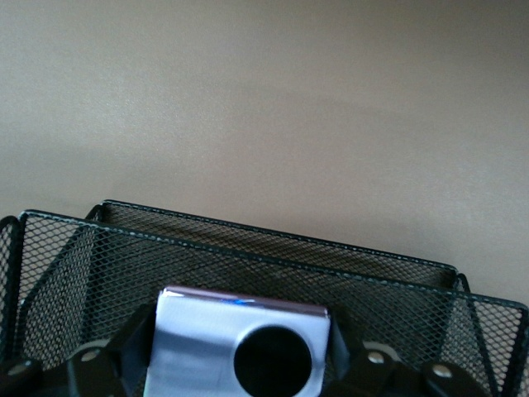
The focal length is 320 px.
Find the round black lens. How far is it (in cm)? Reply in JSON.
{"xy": [273, 362], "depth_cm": 13.3}
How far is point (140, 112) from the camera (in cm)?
20.9
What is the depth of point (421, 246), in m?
0.211
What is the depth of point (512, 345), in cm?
15.9
